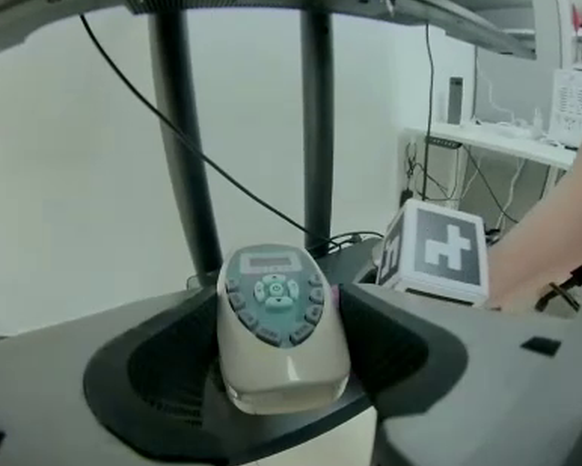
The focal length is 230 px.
The image puts the spot at pixel (x=314, y=80) at a depth of 271 mm.
The image puts the spot at pixel (x=416, y=160) at a depth of 938 mm.
The image puts the spot at pixel (x=314, y=91) at a depth of 281 mm.
The image puts the spot at pixel (x=263, y=263) at a depth of 115 mm.
The image puts the spot at pixel (x=320, y=42) at a depth of 238 mm.
The image puts the spot at pixel (x=309, y=187) at a depth of 370 mm.
